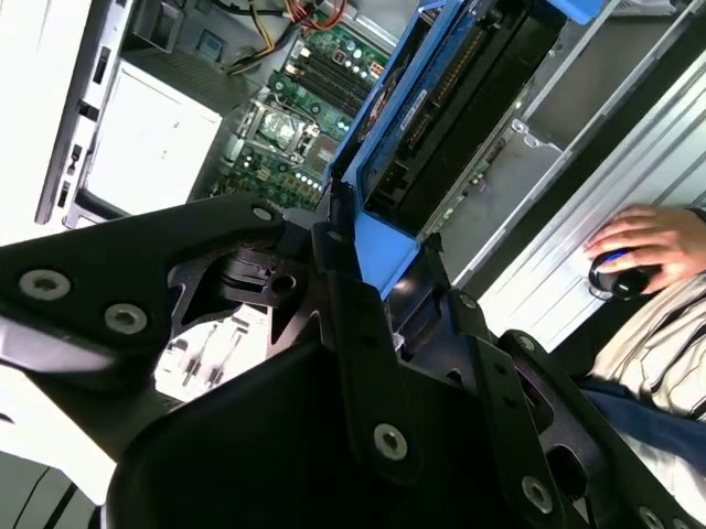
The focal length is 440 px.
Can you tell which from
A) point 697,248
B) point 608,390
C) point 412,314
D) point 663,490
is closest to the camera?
point 663,490

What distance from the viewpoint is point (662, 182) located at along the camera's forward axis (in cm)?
50.3

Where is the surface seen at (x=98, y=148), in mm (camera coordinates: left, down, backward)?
(197, -89, -338)

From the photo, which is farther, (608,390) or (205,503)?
(608,390)

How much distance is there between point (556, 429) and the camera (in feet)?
0.333

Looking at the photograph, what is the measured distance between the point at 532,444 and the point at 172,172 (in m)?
0.338

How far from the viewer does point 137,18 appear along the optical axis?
11.51 inches

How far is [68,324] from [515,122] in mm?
330

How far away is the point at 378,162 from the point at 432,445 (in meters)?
0.099

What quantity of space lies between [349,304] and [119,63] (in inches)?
12.28

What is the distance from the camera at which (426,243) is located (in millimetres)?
145

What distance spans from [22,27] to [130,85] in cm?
6.7

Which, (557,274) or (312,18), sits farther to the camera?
(557,274)

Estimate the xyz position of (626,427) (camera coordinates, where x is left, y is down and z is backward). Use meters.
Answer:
(-0.493, 0.296, -0.775)

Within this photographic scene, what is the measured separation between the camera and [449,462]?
0.238 ft

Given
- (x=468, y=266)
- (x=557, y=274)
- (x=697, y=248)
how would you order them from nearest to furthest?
(x=468, y=266) → (x=697, y=248) → (x=557, y=274)

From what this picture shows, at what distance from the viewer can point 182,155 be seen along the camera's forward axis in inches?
13.42

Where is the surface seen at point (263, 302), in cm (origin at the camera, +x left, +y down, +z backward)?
(2.2, 1.0, -10.8)

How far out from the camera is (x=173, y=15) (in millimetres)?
298

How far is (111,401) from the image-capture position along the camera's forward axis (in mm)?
65

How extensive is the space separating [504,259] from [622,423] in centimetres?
61.8

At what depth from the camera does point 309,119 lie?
1.511ft

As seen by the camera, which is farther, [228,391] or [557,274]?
[557,274]
